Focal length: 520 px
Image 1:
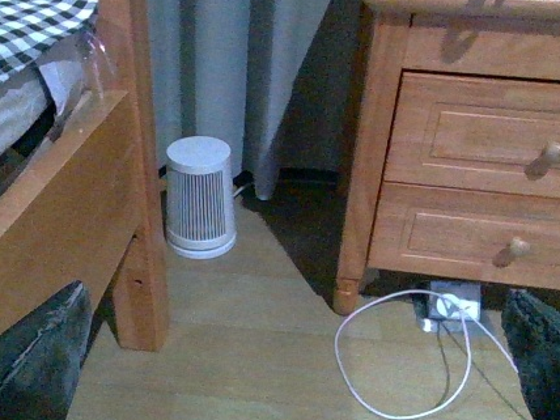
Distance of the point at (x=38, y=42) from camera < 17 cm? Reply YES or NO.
NO.
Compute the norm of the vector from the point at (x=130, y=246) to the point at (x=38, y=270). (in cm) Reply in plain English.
Taking depth into account, the point at (x=130, y=246) and the point at (x=38, y=270) are 29.1 cm apart.
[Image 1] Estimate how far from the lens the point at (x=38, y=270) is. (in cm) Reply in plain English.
Measured from the camera, the point at (x=38, y=270) is 34.6 cm away.
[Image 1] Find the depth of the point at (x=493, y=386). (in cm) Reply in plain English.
Looking through the camera, the point at (x=493, y=386) is about 76.0 cm away.
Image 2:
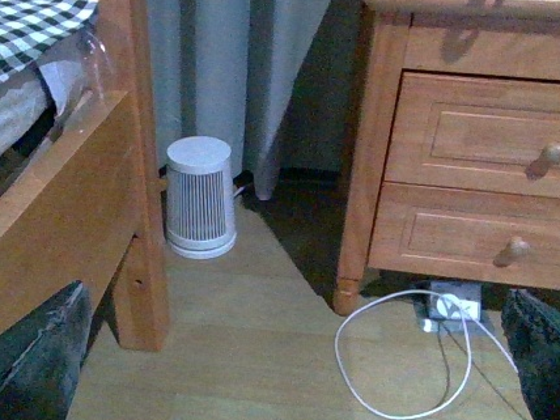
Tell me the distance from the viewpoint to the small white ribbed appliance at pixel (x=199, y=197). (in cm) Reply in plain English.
The distance between the lens and the small white ribbed appliance at pixel (x=199, y=197) is 87.1 cm.
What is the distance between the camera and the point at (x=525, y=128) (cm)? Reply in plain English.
From the lens, the point at (x=525, y=128) is about 63.1 cm away.
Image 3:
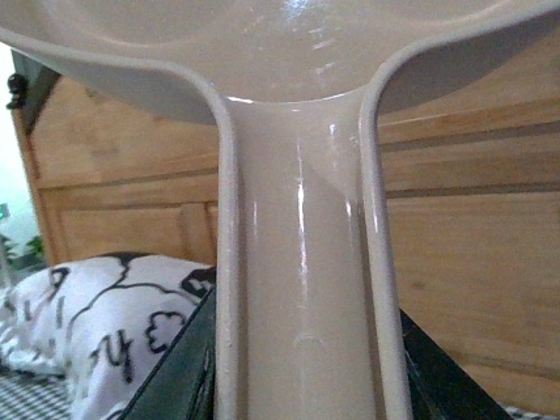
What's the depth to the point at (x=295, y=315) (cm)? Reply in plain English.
Measured from the camera, the point at (x=295, y=315) is 8.8 cm away.
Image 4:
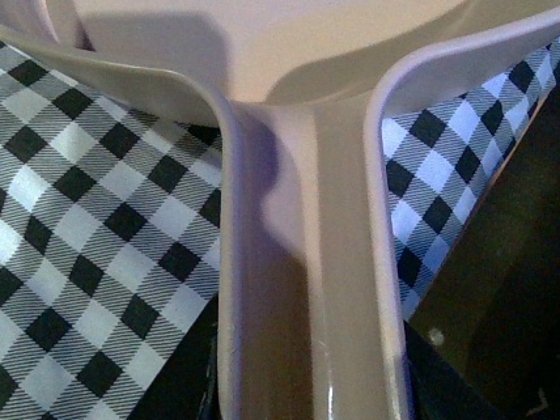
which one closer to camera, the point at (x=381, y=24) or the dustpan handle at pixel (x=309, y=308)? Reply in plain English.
Between the dustpan handle at pixel (x=309, y=308) and the point at (x=381, y=24), the nearer to the camera turns out to be the dustpan handle at pixel (x=309, y=308).
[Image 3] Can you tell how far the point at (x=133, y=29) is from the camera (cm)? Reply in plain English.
The point at (x=133, y=29) lies at roughly 17.8 cm from the camera.
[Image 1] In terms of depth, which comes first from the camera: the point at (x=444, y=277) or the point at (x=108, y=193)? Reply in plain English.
Of the point at (x=444, y=277) and the point at (x=108, y=193), the camera is closer to the point at (x=108, y=193).
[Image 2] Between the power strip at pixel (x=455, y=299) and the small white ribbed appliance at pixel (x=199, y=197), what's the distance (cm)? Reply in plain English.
The power strip at pixel (x=455, y=299) and the small white ribbed appliance at pixel (x=199, y=197) sit about 45.5 cm from each other.
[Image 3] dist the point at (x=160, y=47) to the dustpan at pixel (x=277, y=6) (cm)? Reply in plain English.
Measured point to point, the point at (x=160, y=47) and the dustpan at pixel (x=277, y=6) are 4.2 cm apart.
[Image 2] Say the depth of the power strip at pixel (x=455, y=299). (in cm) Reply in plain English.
The camera's distance to the power strip at pixel (x=455, y=299) comes out to 88.1 cm.
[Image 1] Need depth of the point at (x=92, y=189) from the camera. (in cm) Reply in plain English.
The photo places the point at (x=92, y=189) at a depth of 43.6 cm.
